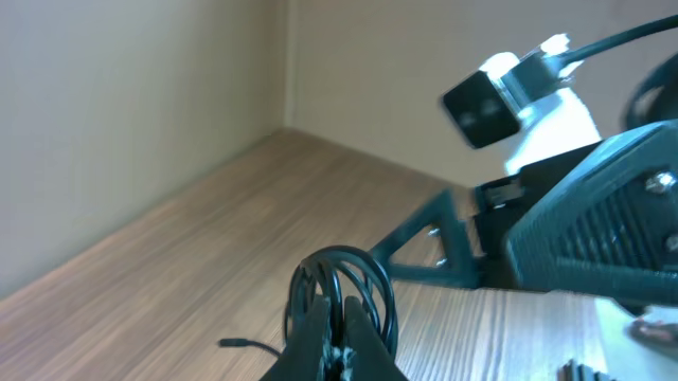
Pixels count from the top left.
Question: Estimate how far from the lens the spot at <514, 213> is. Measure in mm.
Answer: 215

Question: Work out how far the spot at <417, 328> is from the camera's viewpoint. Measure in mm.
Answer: 519

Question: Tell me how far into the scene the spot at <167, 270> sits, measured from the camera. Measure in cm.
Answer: 55.3

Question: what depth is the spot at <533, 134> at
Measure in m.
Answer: 0.195

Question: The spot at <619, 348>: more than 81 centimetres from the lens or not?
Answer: no

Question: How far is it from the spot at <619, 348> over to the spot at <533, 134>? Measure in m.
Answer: 0.544

